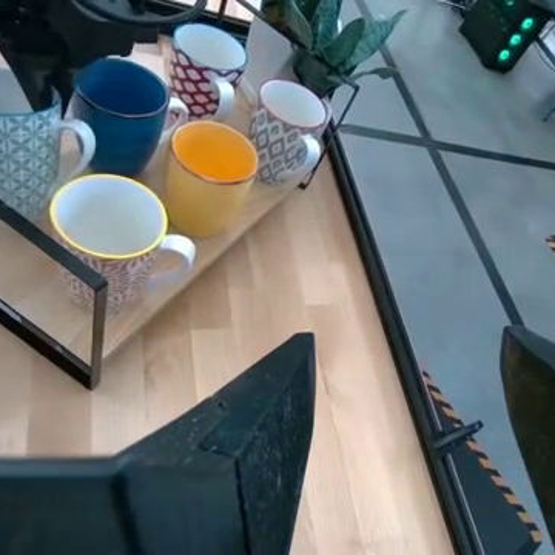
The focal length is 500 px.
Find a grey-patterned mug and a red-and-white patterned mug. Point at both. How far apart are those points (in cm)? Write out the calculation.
Grey-patterned mug: pixel (290, 116), depth ≈ 55.6 cm
Red-and-white patterned mug: pixel (205, 67), depth ≈ 54.3 cm
Difference across the image ≈ 10.3 cm
Depth difference = 55.6 − 54.3 = 1.3 cm
Total distance = √(difference across the image² + depth difference²) = √(10.3² + 1.3²) = 10.4 cm
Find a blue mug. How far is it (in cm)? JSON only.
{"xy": [133, 85], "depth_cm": 50.3}
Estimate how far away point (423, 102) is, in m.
2.60
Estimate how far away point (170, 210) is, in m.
0.51
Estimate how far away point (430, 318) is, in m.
1.77
